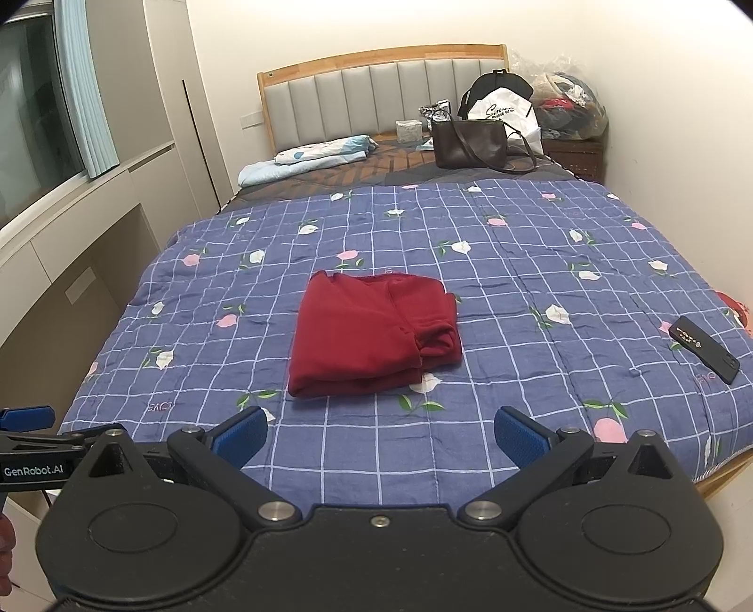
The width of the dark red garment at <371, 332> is 25 centimetres.
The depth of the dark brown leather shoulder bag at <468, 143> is 126 centimetres.
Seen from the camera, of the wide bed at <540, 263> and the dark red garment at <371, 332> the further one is the wide bed.
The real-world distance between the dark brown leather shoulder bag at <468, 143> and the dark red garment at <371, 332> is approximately 111 centimetres.
